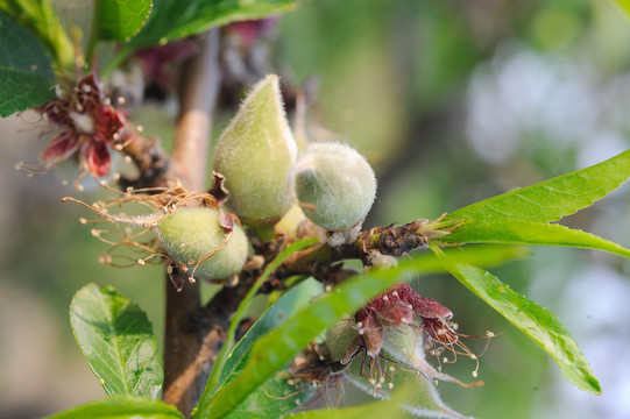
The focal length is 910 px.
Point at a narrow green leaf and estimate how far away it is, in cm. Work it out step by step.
Location: (529, 321)
Opposite edges: (432, 247), (600, 388)
Apparent span = √((600 − 432)² + (388 − 247)²) = 219 px
True span ≈ 2.5 cm
Depth = focal length × true span ÷ apparent span = 910 × 2.5 ÷ 219 = 10.4 cm
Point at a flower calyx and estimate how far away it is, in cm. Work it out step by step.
Location: (83, 128)
Opposite edges: (82, 175), (84, 77)
Apparent span = √((84 − 82)² + (175 − 77)²) = 98 px
True span ≈ 1.5 cm
Depth = focal length × true span ÷ apparent span = 910 × 1.5 ÷ 98 = 13.9 cm
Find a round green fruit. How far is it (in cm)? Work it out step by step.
Location: (203, 242)
Opposite edges: (162, 221), (243, 263)
Apparent span = √((243 − 162)² + (263 − 221)²) = 91 px
True span ≈ 1.2 cm
Depth = focal length × true span ÷ apparent span = 910 × 1.2 ÷ 91 = 12.0 cm
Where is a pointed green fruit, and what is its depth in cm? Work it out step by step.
Location: (257, 156)
Opposite edges: (254, 222), (263, 79)
Apparent span = √((263 − 254)² + (222 − 79)²) = 143 px
True span ≈ 1.9 cm
Depth = focal length × true span ÷ apparent span = 910 × 1.9 ÷ 143 = 12.1 cm
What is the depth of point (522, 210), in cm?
10.8
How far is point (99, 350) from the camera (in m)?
0.116
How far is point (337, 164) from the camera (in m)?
0.109
